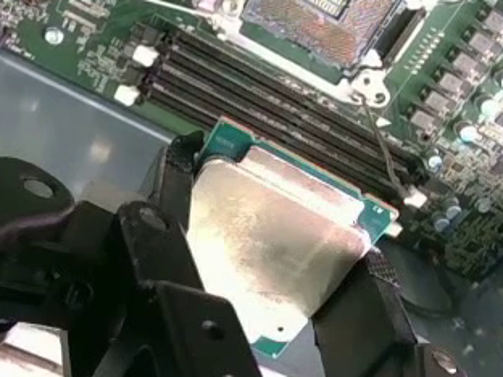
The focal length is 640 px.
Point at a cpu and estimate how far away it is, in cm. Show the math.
Pixel: (273, 242)
Opposite edges: (196, 171), (334, 289)
Span in the image = √((334 − 196)² + (289 − 171)²) = 182 px
True span ≈ 4.3 cm
Depth = focal length × true span ÷ span in the image = 640 × 4.3 ÷ 182 = 15.1 cm
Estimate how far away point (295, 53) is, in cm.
29.0
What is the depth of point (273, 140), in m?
0.314
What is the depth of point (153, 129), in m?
0.309
